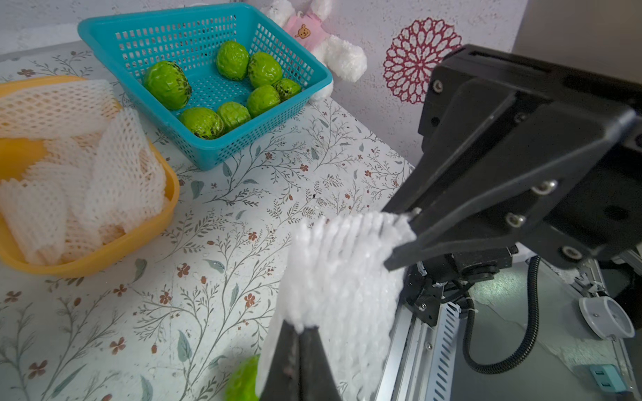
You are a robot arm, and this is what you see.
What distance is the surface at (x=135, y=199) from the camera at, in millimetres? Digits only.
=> 243
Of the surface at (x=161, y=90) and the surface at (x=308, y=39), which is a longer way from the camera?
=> surface at (x=308, y=39)
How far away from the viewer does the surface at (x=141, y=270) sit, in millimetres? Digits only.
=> 270
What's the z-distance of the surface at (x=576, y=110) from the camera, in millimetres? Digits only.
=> 83
